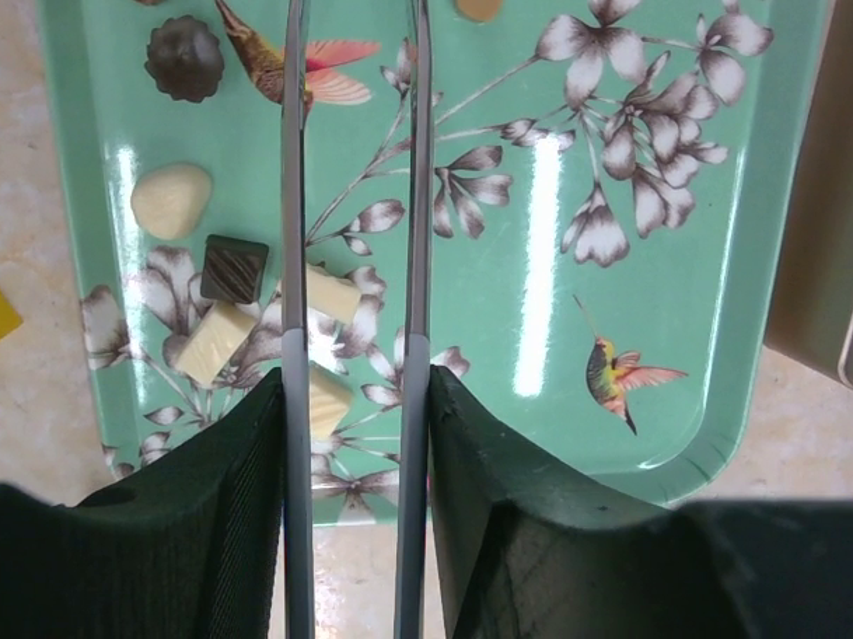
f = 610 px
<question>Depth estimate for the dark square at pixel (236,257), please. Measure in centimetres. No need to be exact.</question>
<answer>The depth is 25 cm.</answer>
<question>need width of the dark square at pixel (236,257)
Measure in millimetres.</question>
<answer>About 25 mm across.</answer>
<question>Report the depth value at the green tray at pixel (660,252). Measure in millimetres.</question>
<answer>The green tray at pixel (660,252) sits about 281 mm away.</answer>
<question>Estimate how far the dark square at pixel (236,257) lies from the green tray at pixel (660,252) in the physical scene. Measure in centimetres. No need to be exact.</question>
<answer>Around 19 cm.</answer>
